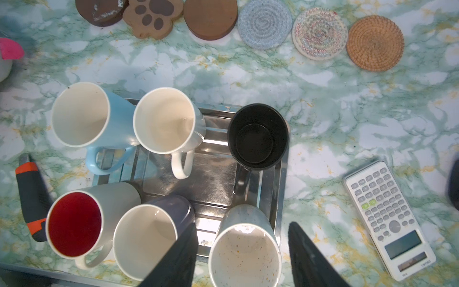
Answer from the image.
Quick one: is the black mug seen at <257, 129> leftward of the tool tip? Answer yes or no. no
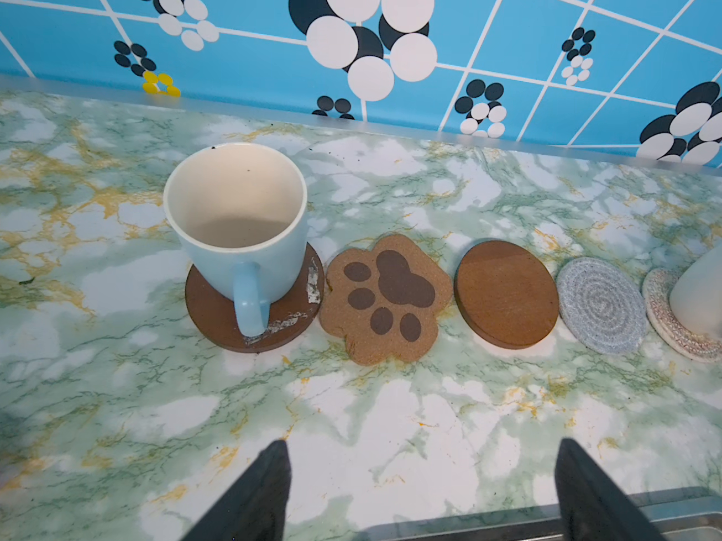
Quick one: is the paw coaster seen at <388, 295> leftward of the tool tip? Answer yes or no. yes
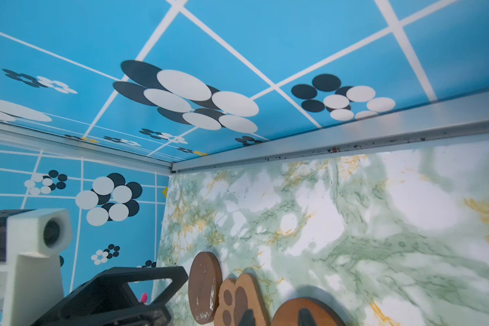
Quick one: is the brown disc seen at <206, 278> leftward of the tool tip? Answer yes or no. yes
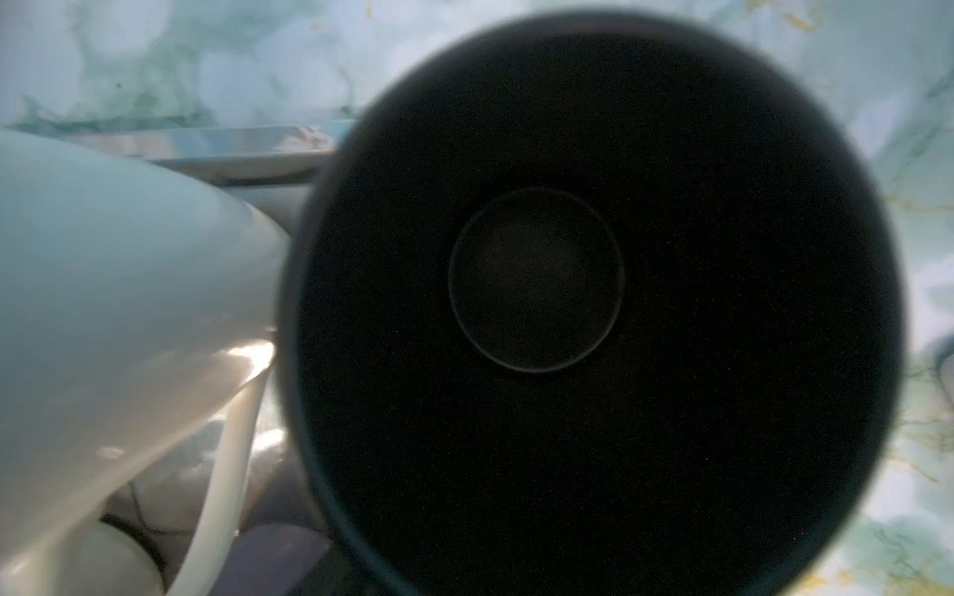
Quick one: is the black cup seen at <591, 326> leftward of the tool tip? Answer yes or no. no
